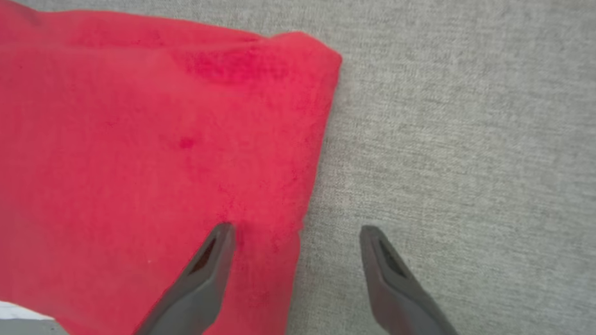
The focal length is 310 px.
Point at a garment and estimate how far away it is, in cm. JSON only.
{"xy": [98, 131], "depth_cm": 13.2}
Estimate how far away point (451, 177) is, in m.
0.121
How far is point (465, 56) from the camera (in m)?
0.117
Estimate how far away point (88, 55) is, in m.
0.130
